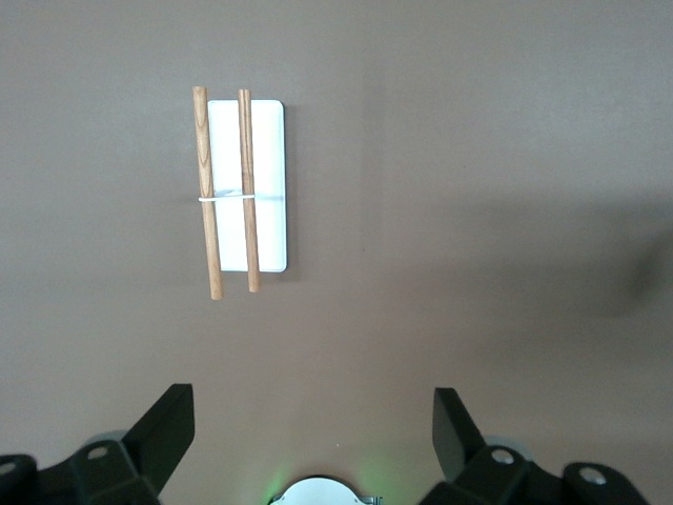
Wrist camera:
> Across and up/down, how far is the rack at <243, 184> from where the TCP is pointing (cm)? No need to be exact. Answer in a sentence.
Jog 10 cm to the left and 12 cm up.
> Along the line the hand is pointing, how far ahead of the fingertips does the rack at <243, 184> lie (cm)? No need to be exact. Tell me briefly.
Roughly 33 cm.
